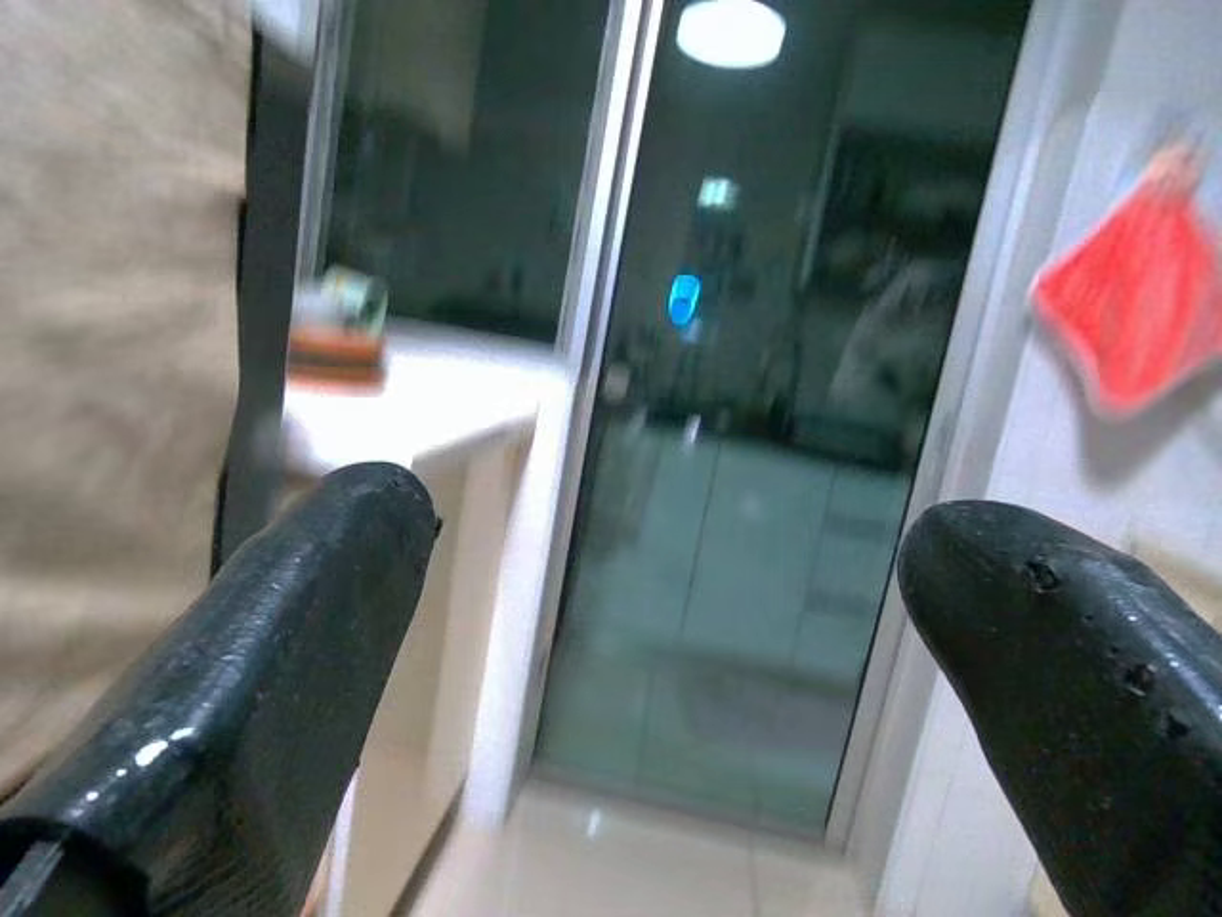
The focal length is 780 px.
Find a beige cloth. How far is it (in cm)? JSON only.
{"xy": [121, 90], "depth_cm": 40.7}
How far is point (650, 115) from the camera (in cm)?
120.4
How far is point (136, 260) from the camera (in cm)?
43.3
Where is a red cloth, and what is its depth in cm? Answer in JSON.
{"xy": [1131, 300], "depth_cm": 96.3}
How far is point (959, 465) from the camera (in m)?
1.191
